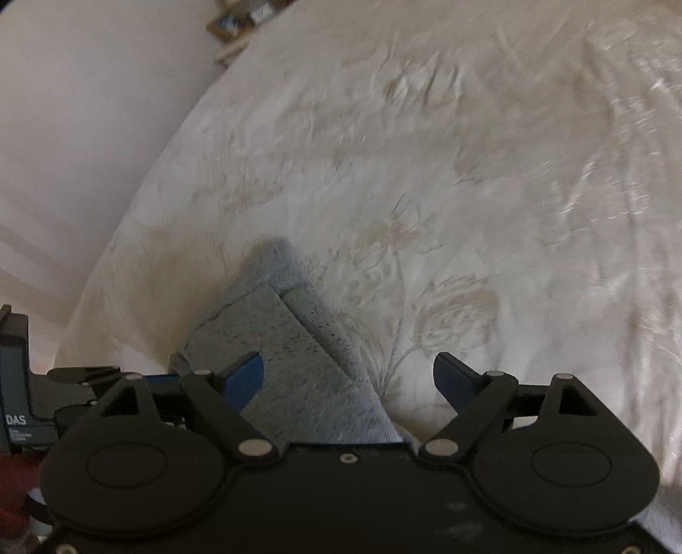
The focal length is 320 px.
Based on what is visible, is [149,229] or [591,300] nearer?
[591,300]

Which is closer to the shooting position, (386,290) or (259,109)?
(386,290)

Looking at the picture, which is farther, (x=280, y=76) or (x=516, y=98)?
(x=280, y=76)

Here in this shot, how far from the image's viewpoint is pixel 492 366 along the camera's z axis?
181mm

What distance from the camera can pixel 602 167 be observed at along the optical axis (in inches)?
6.60

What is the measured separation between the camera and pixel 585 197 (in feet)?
0.570

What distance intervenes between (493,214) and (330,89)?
27.3 cm

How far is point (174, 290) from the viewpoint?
31.4cm

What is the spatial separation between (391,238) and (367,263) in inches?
1.05

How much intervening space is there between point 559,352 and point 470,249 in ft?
0.310

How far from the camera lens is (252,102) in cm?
42.5

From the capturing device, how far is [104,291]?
0.395 meters

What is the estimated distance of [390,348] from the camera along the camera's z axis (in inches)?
8.50

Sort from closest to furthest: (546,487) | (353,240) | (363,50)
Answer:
(546,487)
(353,240)
(363,50)

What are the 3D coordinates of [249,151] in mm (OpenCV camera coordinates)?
(-124, -176, 360)

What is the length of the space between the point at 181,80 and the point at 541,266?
63.89 inches

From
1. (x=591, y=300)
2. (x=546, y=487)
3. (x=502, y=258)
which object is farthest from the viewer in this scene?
(x=502, y=258)

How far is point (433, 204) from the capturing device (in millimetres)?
234

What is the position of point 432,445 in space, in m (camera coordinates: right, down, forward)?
(0.018, 0.032, 0.059)

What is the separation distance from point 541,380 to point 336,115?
12.66 inches

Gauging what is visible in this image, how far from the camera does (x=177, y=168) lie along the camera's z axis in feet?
1.460

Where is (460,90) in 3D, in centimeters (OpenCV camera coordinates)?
(11.0, -19.6, 25.1)

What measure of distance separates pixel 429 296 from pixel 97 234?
1314 millimetres
